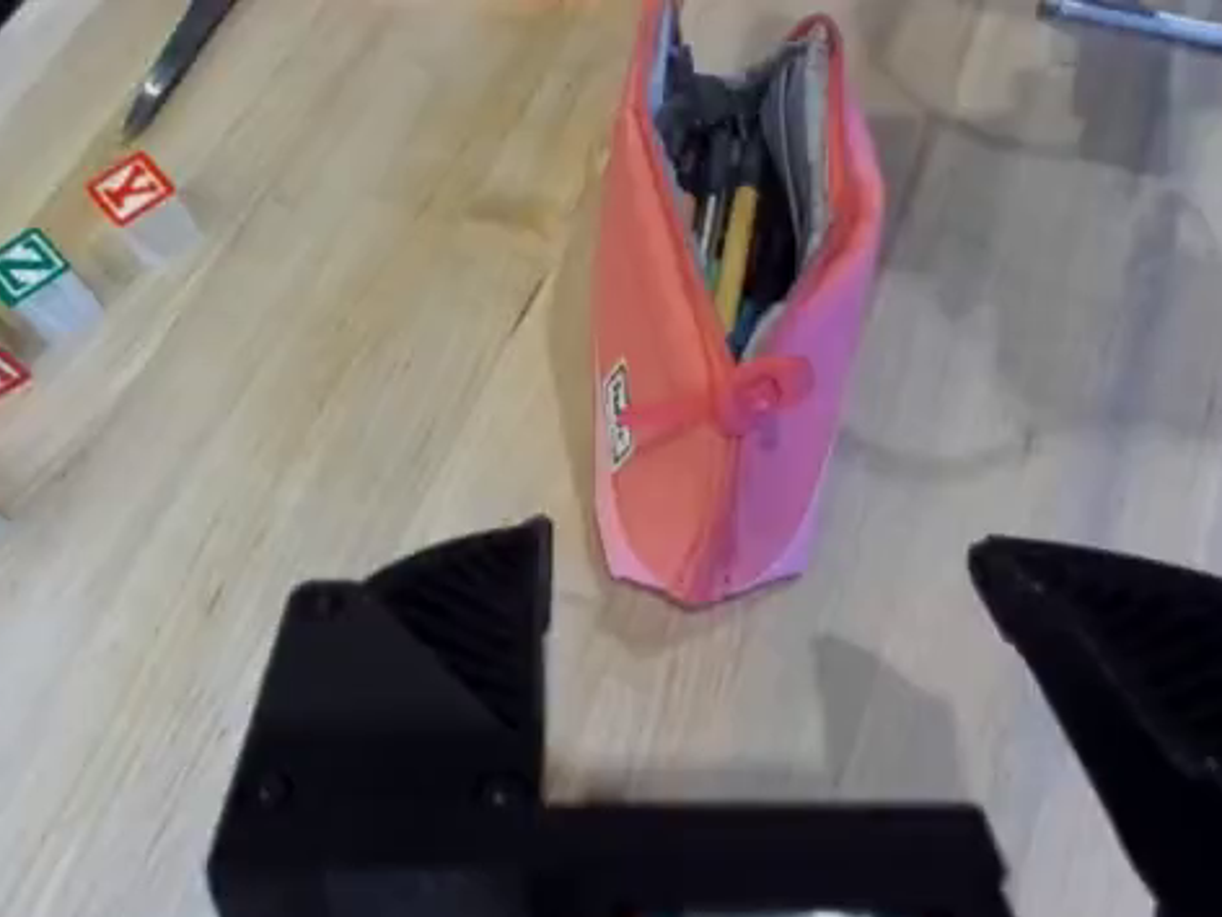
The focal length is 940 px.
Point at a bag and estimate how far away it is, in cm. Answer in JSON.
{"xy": [718, 413], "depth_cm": 28.2}
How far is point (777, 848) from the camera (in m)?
0.090
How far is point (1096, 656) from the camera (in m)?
0.130
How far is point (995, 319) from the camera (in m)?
0.397
